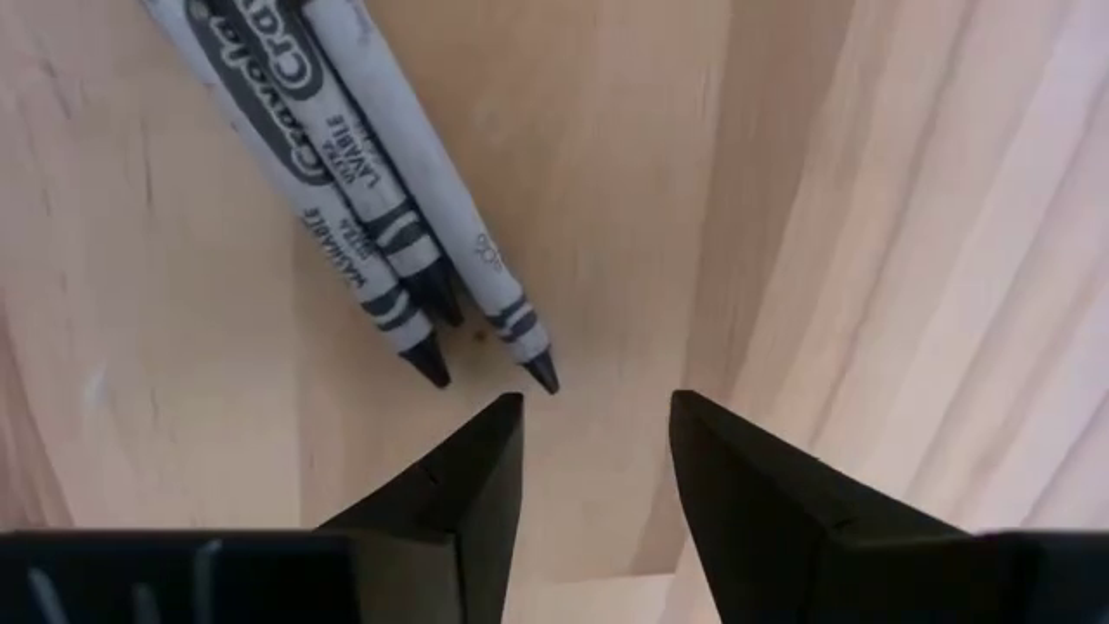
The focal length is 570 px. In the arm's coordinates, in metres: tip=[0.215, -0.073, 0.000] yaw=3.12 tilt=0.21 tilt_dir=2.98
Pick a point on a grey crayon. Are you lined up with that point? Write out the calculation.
Grey crayon: pixel (210, 45)
Spot straight below the gripper: (591, 386)
Offset right in the image ~ -0.058 m
Offset up in the image ~ 0.064 m
Image right, in the arm's axes = (cos(yaw), sin(yaw)) = (cos(3.12), sin(3.12)) = (-1.000, 0.022)
Image up, in the arm's axes = (-sin(yaw), cos(yaw)) = (-0.022, -1.000)
Move = offset right * image right + offset up * image up = -0.058 * (-1.000, 0.022) + 0.064 * (-0.022, -1.000) = (0.057, -0.065) m
New position = tip + move = (0.215, -0.073) + (0.057, -0.065) = (0.272, -0.138) m
Distance to move = sqrt(0.057**2 + (-0.065)**2) = 0.086 m
Lined up (within 0.02 m)? 0.086 >= 0.02, so no
